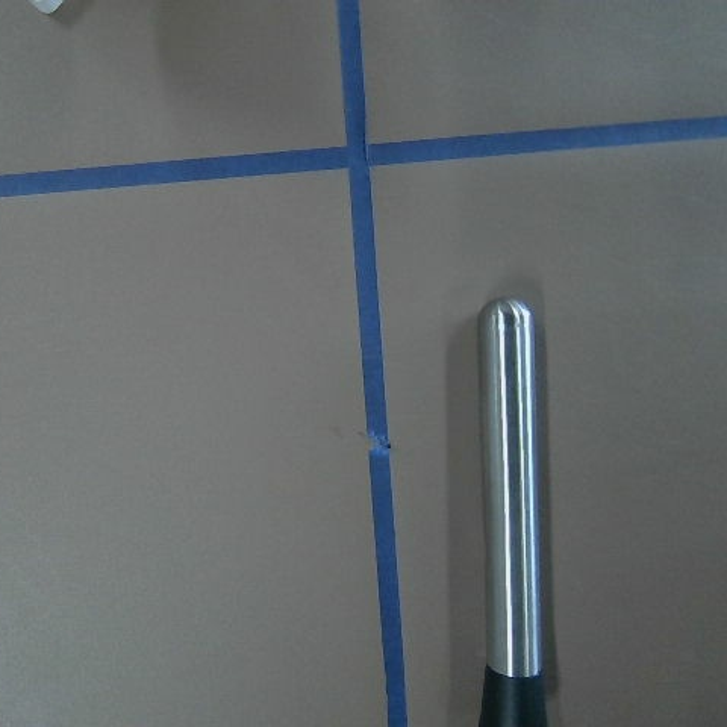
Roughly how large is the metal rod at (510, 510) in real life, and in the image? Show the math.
True size ≈ 17.6 cm
Endpoints: (505, 299), (515, 676)
Size in pixels = √((515 - 505)² + (676 - 299)²) = 377 px
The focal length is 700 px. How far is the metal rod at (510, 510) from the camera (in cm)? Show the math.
Depth = focal length × true size / size in pixels = 700 × 17.6 / 377 = 32.7 cm
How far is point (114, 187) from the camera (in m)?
0.33
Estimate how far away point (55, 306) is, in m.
0.33
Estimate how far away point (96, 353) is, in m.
0.33
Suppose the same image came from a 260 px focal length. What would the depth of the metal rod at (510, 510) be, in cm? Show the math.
Depth = focal length × true size / size in pixels = 260 × 17.6 / 377 = 12.1 cm
